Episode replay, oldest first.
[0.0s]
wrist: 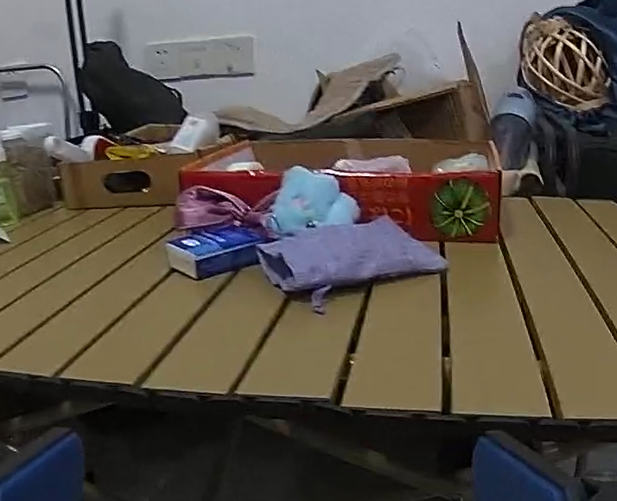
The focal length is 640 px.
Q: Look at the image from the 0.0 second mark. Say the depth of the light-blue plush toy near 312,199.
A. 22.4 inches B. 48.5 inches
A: A
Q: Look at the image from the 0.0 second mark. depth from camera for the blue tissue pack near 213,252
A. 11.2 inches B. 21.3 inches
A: B
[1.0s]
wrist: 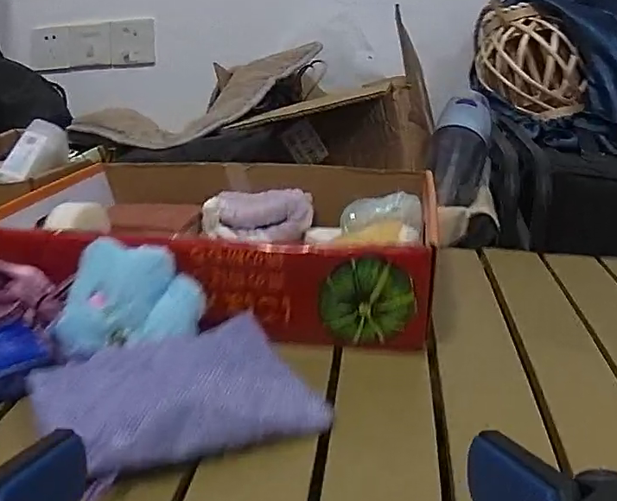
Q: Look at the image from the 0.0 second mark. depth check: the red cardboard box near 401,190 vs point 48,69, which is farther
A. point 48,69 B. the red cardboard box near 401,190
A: A
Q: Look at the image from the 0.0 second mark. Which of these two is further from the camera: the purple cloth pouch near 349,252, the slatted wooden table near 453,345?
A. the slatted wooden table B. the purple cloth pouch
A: B
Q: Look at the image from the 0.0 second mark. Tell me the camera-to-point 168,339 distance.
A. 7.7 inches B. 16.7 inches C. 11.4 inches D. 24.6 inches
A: B
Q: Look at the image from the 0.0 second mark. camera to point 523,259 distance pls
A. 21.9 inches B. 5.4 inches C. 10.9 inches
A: A
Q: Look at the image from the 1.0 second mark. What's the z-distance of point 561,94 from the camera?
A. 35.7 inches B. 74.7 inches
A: A
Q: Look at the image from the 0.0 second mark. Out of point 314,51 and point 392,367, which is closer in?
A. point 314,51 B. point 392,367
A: B
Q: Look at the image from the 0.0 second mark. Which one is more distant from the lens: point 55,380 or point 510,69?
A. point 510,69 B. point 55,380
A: A
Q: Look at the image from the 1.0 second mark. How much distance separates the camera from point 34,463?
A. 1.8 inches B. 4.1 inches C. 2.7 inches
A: B
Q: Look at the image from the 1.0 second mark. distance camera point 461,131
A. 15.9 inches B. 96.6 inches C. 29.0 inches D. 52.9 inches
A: C
